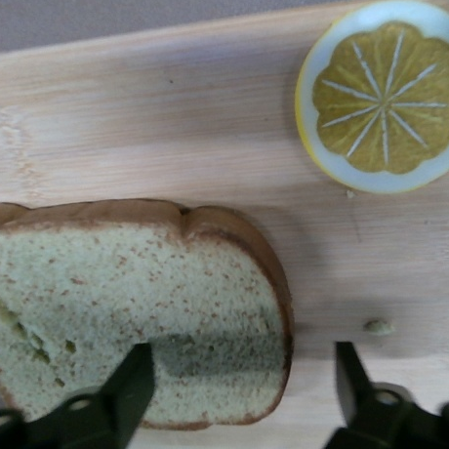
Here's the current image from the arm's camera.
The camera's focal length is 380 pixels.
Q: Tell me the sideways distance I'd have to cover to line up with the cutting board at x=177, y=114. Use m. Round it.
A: left 0.02 meters
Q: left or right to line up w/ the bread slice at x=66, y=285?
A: left
